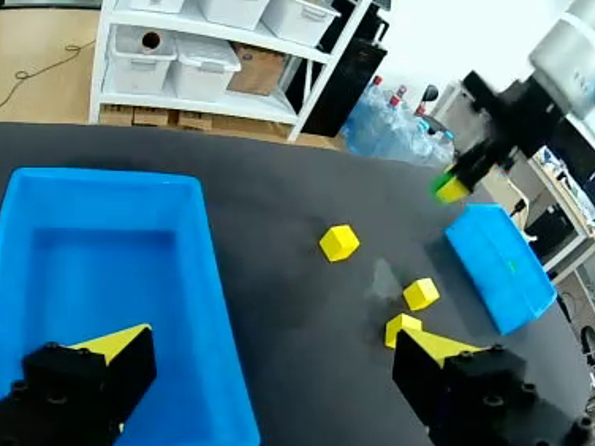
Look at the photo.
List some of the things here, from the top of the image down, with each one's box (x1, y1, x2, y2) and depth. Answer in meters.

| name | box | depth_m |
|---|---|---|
| white plastic storage box | [106, 27, 177, 93] | 1.283 |
| white plastic storage box | [171, 35, 241, 101] | 1.408 |
| cardboard box | [228, 43, 285, 96] | 1.652 |
| white storage shelf | [101, 79, 298, 125] | 1.772 |
| cardboard box | [100, 106, 133, 127] | 1.451 |
| cardboard box | [133, 108, 169, 127] | 1.501 |
| large blue plastic tray | [446, 204, 555, 335] | 0.418 |
| yellow cube | [320, 225, 359, 263] | 0.379 |
| yellow cube | [404, 278, 440, 310] | 0.373 |
| yellow cube | [385, 313, 423, 350] | 0.332 |

